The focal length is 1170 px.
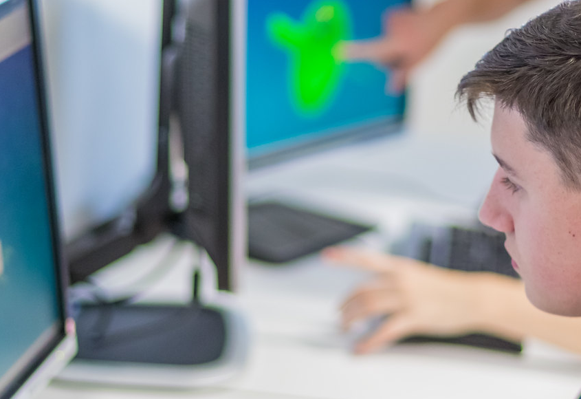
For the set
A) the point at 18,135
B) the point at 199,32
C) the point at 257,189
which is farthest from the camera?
the point at 257,189

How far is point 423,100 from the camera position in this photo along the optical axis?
2.86 meters

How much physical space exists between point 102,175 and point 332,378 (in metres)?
0.53

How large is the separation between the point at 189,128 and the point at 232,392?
0.32 meters

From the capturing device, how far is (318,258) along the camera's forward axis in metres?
1.68

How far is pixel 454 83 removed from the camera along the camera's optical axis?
2.89 metres

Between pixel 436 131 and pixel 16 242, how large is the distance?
1839mm

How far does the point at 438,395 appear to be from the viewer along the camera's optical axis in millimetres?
1336

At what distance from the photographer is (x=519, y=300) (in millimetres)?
1440

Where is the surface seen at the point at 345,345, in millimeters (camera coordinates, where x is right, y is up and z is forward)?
(68, -180, 1445)

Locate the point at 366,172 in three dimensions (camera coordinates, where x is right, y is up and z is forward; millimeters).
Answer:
(132, 47, 2014)

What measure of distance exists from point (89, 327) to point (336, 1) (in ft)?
1.95

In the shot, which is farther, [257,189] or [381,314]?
[257,189]

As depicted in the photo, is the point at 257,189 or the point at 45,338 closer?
the point at 45,338

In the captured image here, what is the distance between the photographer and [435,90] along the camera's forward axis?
284cm

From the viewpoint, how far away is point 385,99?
187cm

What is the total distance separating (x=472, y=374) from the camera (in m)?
1.38

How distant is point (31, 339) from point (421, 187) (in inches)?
37.3

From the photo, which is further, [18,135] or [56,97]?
[56,97]

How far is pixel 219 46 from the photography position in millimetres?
1264

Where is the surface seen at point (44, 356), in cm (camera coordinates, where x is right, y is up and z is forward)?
(-24, -15, 117)

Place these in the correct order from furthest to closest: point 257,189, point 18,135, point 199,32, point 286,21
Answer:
point 257,189 > point 286,21 > point 199,32 > point 18,135

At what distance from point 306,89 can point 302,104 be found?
22mm
